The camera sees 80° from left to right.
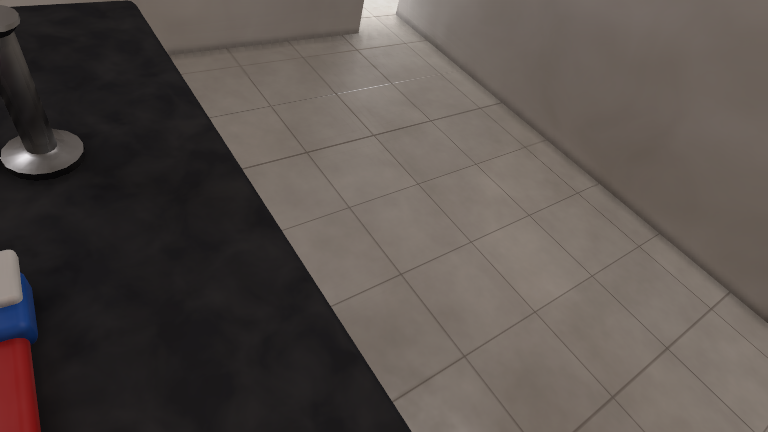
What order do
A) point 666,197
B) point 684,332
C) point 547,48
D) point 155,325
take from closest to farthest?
1. point 155,325
2. point 684,332
3. point 666,197
4. point 547,48

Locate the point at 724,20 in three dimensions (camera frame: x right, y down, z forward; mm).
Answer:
(1048, -602, 1423)

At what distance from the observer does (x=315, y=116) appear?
1843 millimetres

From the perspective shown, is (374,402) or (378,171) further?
(378,171)

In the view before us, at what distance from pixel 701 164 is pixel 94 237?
181.0cm

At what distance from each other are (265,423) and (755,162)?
1.729m

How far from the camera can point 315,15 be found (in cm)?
218.5

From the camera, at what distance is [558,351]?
4.349ft

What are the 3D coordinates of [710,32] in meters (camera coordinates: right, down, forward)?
(1.032, -0.580, 1.461)

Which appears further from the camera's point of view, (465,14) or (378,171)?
(465,14)

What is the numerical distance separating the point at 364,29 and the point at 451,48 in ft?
1.550

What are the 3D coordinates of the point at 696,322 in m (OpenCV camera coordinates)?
(1.022, 0.348, 1.512)

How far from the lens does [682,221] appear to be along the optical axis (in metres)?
1.704

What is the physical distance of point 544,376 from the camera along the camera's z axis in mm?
1261

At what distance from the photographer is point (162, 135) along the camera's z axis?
51.1 centimetres

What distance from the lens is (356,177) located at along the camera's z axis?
164.9 cm

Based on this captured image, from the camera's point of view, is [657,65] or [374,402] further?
[657,65]

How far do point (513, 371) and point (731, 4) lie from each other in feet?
4.196

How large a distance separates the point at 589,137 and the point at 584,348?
938mm

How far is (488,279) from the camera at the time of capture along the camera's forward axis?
1.454 m

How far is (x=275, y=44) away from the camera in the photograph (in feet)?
7.073

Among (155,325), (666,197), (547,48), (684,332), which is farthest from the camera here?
(547,48)

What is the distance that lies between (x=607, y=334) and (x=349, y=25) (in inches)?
72.02
